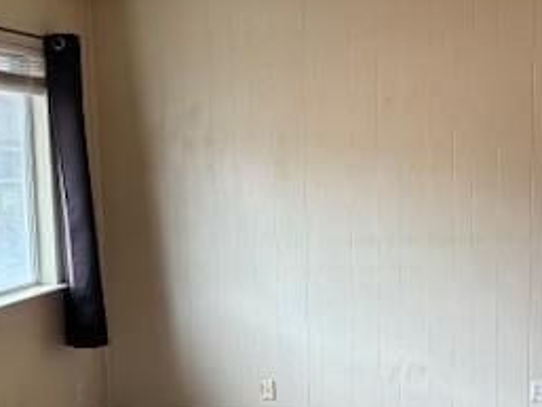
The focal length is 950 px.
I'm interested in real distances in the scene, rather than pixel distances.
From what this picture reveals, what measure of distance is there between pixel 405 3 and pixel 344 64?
44 centimetres

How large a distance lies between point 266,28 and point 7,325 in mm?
2038

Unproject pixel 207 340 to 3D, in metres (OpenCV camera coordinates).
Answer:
(-0.36, 0.77, 5.30)

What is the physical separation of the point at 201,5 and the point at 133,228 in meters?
1.28

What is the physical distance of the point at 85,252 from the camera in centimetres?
481

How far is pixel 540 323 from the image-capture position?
481cm

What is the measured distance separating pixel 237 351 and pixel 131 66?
1672 millimetres

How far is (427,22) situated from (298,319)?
1.71 meters

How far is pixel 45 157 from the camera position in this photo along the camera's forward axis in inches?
192

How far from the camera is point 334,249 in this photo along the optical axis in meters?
5.08

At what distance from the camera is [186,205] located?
17.3 feet

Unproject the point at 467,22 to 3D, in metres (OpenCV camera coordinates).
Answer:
(0.99, -0.91, 4.84)

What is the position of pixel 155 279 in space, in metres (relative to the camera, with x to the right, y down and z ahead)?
(-0.65, 0.43, 5.35)

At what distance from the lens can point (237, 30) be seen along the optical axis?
16.9 feet

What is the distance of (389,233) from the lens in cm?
500

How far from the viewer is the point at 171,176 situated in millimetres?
5281

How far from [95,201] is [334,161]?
1.37m

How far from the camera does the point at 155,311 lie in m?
5.37
